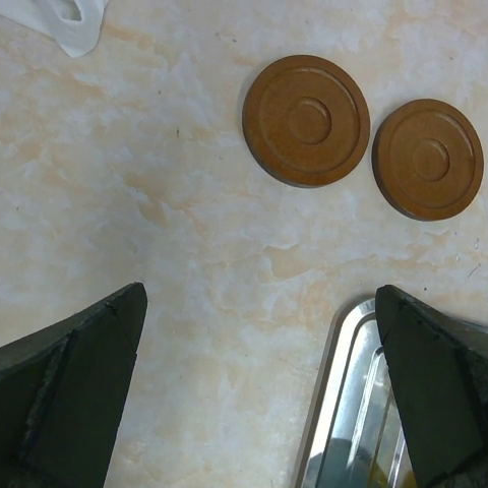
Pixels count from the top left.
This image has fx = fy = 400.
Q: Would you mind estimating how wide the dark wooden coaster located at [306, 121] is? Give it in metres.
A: About 0.109 m, judging by the image.
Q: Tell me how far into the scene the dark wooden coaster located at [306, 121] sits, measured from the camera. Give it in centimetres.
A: The dark wooden coaster located at [306, 121] sits about 32.9 cm away.
